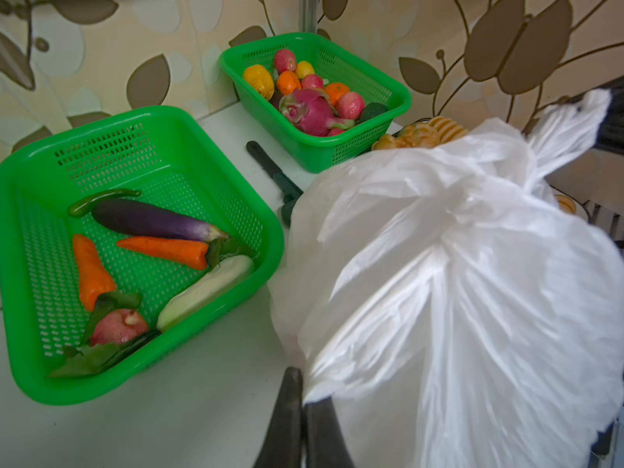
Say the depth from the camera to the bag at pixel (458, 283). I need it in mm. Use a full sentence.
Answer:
From the lens, the bag at pixel (458, 283) is about 79mm away.
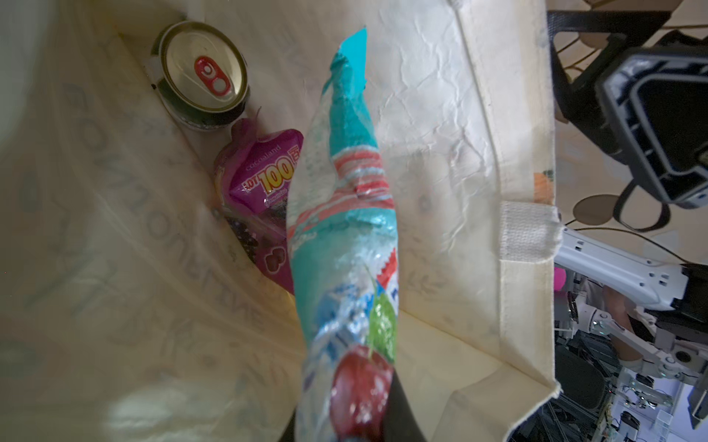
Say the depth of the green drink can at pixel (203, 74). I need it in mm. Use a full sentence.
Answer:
From the lens, the green drink can at pixel (203, 74) is about 174mm away.
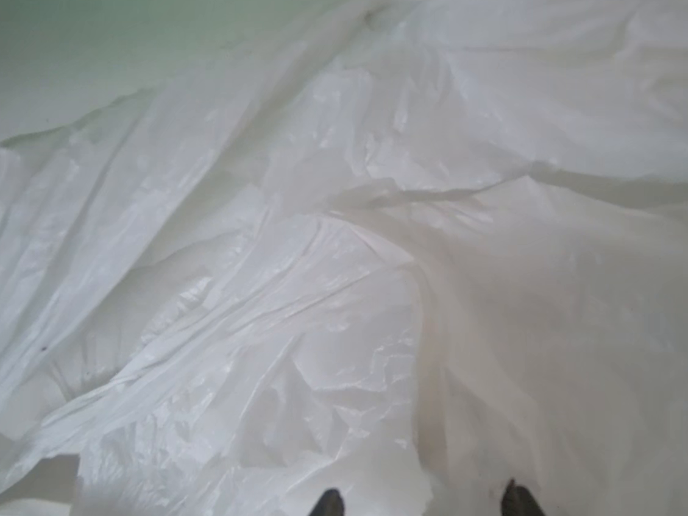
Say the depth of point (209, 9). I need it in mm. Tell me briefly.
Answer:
From the lens, point (209, 9) is about 180mm away.
